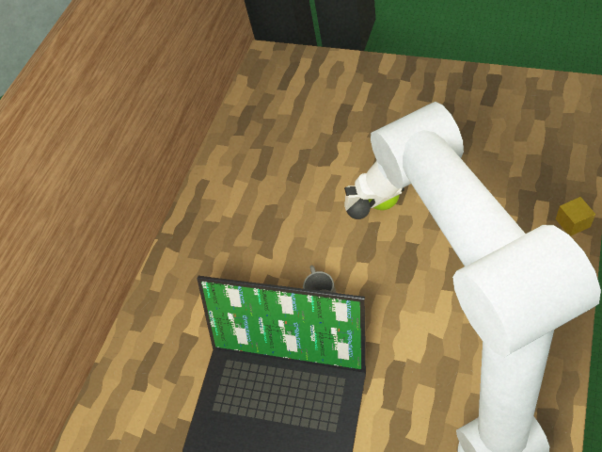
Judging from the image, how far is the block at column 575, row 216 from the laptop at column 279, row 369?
0.7 m
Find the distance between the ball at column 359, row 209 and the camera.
1.3 m
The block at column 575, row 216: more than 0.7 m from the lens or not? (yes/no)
Yes
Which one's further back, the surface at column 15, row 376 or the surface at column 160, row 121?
The surface at column 160, row 121
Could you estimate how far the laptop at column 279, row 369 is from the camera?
1.4 m
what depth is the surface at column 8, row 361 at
1.2 m
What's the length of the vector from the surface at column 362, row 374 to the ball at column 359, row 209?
0.3 m
